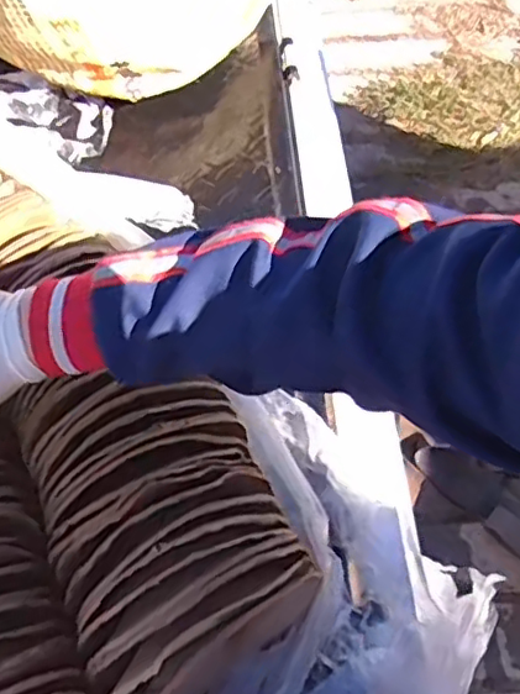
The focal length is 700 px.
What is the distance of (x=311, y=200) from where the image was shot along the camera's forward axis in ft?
4.680

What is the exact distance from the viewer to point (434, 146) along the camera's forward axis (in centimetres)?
182.1

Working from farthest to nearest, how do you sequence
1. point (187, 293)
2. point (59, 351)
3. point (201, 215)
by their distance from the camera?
point (201, 215) → point (59, 351) → point (187, 293)

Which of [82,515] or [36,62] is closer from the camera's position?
[82,515]

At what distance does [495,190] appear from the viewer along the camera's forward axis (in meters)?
1.732

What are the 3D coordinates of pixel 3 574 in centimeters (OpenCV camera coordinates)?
(-17.2, 14.9, 50.1)

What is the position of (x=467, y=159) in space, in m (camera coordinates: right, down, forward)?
(0.532, -0.480, 1.744)

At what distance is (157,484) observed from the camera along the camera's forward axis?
482mm

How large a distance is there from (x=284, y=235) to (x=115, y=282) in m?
0.105

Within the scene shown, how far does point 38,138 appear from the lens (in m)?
0.851

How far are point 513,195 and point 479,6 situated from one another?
0.748 m

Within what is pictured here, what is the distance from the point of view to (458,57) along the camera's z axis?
1.931 metres

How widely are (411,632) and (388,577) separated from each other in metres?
0.046

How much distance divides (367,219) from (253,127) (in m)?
0.540

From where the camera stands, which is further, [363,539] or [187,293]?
[363,539]

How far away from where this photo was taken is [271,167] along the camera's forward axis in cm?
81.4

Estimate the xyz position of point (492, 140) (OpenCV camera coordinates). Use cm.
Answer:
(62.2, -55.4, 181.3)

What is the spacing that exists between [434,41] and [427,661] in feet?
6.119

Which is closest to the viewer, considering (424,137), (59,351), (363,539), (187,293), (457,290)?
(457,290)

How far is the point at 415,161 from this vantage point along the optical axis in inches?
70.96

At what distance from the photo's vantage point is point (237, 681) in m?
0.557

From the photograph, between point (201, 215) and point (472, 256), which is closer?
point (472, 256)

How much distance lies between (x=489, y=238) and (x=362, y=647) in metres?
0.382
